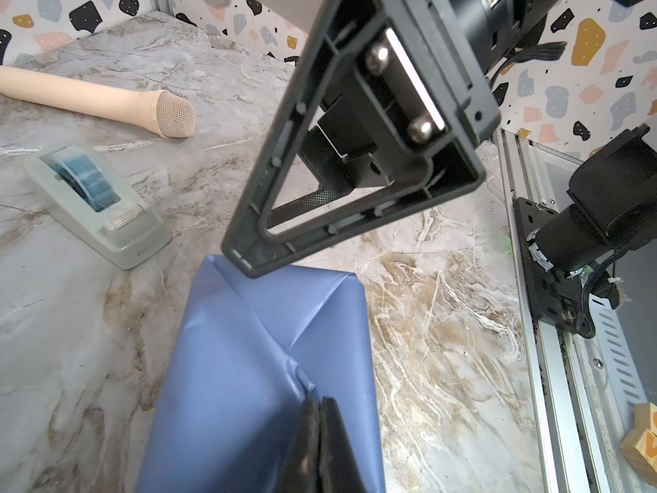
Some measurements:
farther target (the spot at (135, 197), the spot at (207, 42)): The spot at (207, 42).
the spot at (257, 259) depth estimate: 8.7 centimeters.
depth reading for the spot at (555, 100): 53.3 centimeters.
Distance (the spot at (135, 197), the spot at (462, 335)): 34.4 centimeters.
